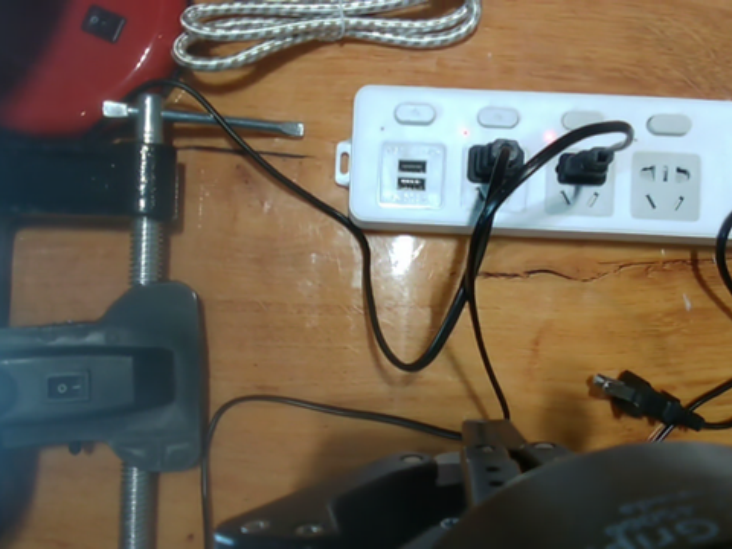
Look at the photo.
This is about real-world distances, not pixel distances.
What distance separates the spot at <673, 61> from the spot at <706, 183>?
I'd say 3.1 inches.

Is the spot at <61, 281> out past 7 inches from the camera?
yep

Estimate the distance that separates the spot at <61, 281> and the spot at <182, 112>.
The distance is about 4.4 inches.

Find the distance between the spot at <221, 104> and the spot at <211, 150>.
roughly 1.0 inches

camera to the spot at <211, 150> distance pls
Close to 14.9 inches.

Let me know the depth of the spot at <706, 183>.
Roughly 13.5 inches.

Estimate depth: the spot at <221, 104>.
Somewhere near 14.9 inches.

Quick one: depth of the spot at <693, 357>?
14.5 inches, roughly.

